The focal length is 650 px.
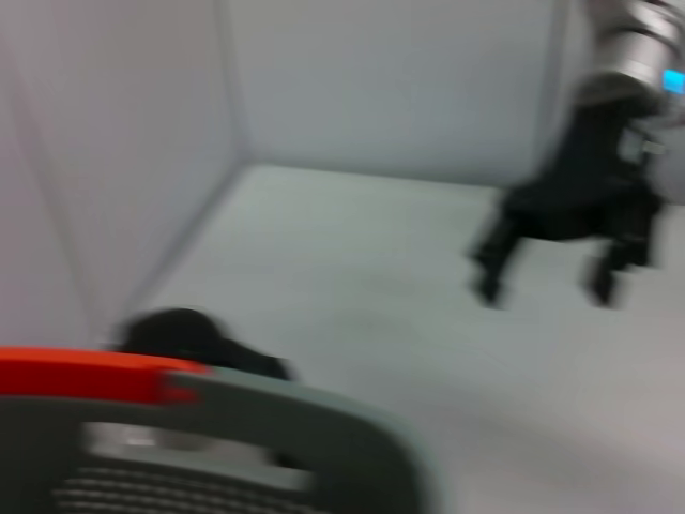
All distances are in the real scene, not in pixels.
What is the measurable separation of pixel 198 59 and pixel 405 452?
0.607 meters

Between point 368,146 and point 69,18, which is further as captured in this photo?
point 368,146

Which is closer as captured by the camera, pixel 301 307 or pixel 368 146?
pixel 301 307

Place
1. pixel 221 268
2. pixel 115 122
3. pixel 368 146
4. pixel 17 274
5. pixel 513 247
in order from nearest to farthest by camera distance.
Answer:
pixel 513 247, pixel 17 274, pixel 115 122, pixel 221 268, pixel 368 146

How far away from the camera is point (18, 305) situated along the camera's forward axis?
499 mm

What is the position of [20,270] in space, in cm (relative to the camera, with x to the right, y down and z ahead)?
(-23.8, 0.7, 49.7)

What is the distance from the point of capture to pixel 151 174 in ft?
2.204

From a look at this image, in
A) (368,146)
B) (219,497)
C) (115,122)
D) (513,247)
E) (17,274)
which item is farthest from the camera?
(368,146)

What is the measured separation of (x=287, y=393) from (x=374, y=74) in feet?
1.938

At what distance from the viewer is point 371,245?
28.36 inches

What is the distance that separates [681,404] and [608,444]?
0.270ft

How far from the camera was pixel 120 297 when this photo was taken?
637mm

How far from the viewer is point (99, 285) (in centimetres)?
60.0

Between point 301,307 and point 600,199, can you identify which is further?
point 301,307

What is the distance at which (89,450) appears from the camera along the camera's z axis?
339 mm

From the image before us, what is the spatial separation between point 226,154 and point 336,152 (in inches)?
5.70

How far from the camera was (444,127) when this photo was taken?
0.819 meters

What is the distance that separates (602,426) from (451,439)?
119 millimetres

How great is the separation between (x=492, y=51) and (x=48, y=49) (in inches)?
18.89

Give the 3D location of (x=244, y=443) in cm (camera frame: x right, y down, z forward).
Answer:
(-4.3, 8.6, 31.0)

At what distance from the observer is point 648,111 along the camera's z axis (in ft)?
1.243

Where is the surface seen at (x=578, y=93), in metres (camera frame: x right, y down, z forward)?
(0.149, -0.103, 0.402)

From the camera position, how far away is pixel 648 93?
375 mm
